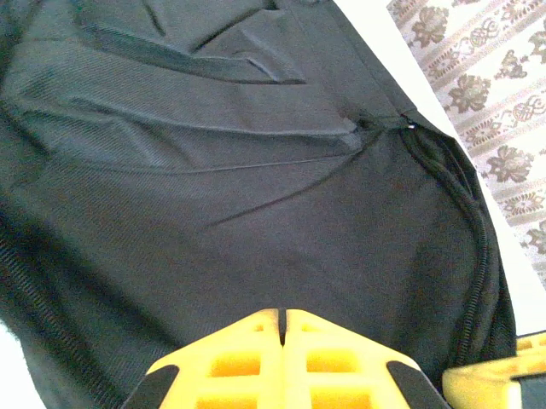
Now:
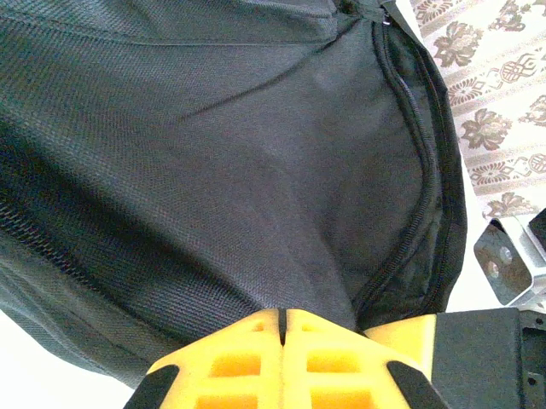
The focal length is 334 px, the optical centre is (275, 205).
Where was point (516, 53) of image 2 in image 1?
[524, 96]
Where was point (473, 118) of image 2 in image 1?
[496, 155]
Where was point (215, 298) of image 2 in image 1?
hidden
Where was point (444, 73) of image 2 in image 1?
[462, 118]
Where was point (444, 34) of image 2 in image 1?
[456, 86]
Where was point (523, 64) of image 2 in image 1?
[532, 104]
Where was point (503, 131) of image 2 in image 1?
[527, 164]
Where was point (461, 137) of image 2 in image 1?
[488, 173]
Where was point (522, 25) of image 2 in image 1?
[524, 73]
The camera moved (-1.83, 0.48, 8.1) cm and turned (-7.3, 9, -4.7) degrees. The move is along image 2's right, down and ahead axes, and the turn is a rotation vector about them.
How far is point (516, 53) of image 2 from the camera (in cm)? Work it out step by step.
In image 1: (524, 96)
Lens distortion: small
Corrected for the turn = (524, 96) rotated by (7.3, -9, 4.7) degrees = (468, 78)
Disparity in x = 468 - 516 = -48 px
Pixels from centre = 468 - 275 = 193 px
Depth = (focal length * move right - pixels from centre * move ahead) / disparity = (334 * (-1.83) - 193 * 8.1) / (-48) = (-611.22 - 1563.3) / (-48) = -2174.52 / (-48) = 45.3 cm
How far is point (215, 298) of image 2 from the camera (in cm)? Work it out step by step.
In image 1: hidden, so can't triangulate
Depth ~ 13.8 cm
